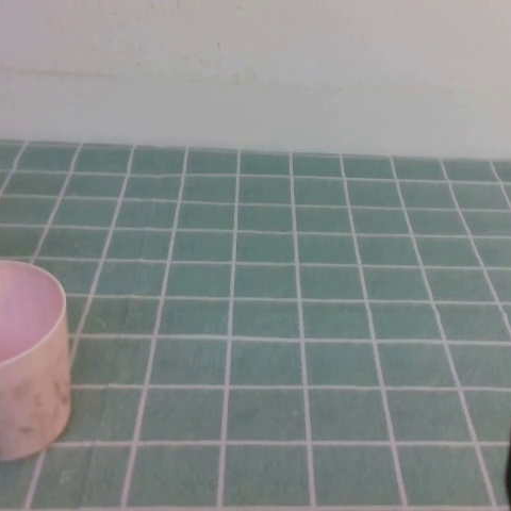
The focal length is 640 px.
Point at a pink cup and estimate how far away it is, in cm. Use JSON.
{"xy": [10, 361], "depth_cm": 26.8}
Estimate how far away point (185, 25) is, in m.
0.494
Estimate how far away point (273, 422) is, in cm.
34.7
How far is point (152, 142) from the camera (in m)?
0.552
